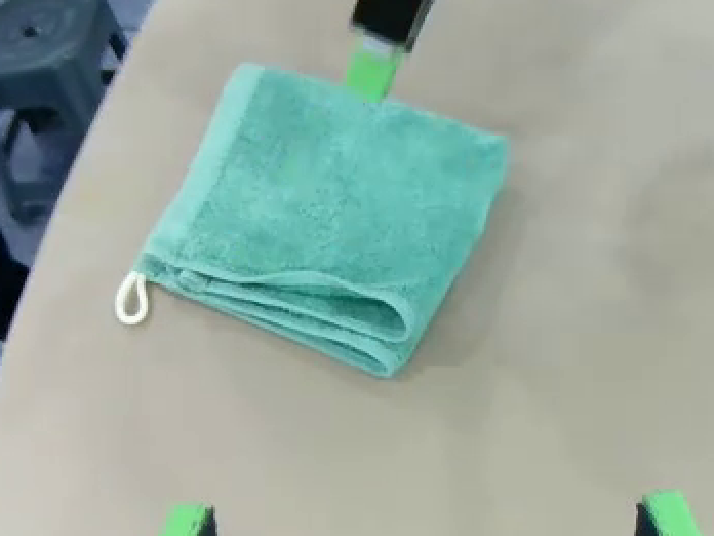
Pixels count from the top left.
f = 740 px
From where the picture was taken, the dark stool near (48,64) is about 1236 mm away.
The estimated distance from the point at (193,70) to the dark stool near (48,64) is 844 mm.
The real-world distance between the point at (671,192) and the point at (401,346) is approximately 222 mm.
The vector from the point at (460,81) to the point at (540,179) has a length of 104 mm.
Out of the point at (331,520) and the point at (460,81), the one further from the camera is the point at (460,81).
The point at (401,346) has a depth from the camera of 406 mm.
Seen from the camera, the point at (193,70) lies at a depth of 546 mm.
